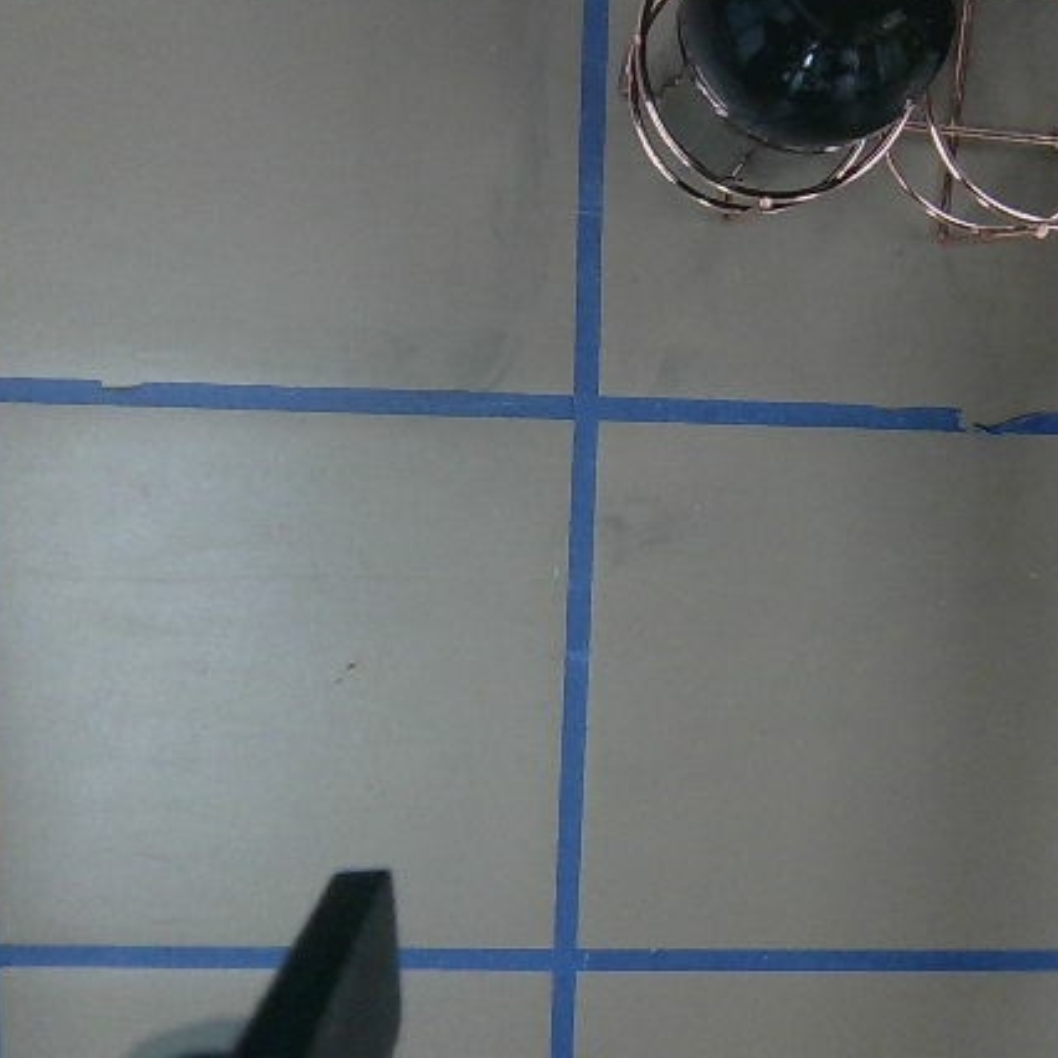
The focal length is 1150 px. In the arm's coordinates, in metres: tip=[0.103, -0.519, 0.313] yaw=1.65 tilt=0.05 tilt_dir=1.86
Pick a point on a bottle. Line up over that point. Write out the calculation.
Bottle: at (815, 21)
Spot straight below the gripper: (649, 541)
Error right in the picture ≈ 0.033 m
Error up in the picture ≈ 0.153 m
Picture right, in the arm's axes = (cos(yaw), sin(yaw)) = (cos(1.65), sin(1.65)) = (-0.079, 0.997)
Picture up, in the arm's axes = (-sin(yaw), cos(yaw)) = (-0.997, -0.079)
Move = error right * picture right + error up * picture up = 0.033 * (-0.079, 0.997) + 0.153 * (-0.997, -0.079) = (-0.155, 0.021) m
New position = tip + move = (0.103, -0.519) + (-0.155, 0.021) = (-0.052, -0.498) m
Length of the move = sqrt((-0.155)^2 + 0.021^2) = 0.156 m
Lined up before the move (within 0.02 m)? 0.156 >= 0.02, so no
